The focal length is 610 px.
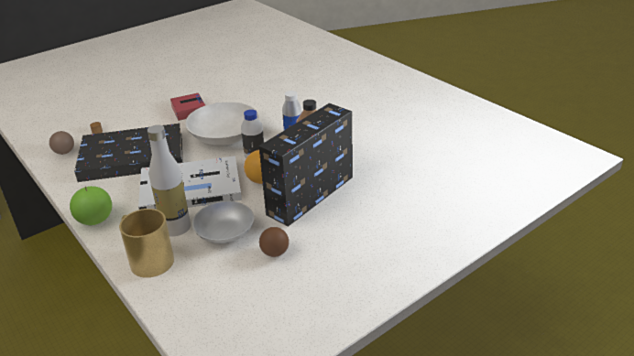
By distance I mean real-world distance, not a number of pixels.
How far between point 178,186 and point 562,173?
2.717ft

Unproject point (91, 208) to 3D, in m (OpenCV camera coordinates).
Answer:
(-0.448, 0.060, 1.214)

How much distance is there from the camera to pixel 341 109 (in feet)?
4.188

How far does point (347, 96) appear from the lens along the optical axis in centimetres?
168.9

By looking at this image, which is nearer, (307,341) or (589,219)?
(307,341)

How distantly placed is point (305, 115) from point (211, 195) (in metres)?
0.266

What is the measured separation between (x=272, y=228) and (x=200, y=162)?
342 mm

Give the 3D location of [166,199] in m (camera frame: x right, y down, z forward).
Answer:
(-0.288, 0.040, 1.168)

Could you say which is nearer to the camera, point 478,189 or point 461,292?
point 478,189

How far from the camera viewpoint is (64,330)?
6.265 ft

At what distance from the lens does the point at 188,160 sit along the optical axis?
57.03 inches

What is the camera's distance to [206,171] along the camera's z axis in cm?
137.0

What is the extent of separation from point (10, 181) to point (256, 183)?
4.021 ft

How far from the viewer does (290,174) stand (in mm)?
1177

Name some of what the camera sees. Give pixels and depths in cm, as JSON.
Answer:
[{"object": "bowl", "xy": [218, 123], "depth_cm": 157.3}, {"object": "ball", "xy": [274, 242], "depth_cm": 112.8}, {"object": "box", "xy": [307, 163], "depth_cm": 120.8}]

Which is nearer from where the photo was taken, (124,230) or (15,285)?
(124,230)

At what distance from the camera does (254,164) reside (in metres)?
1.317

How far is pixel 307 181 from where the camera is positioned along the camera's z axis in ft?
4.038
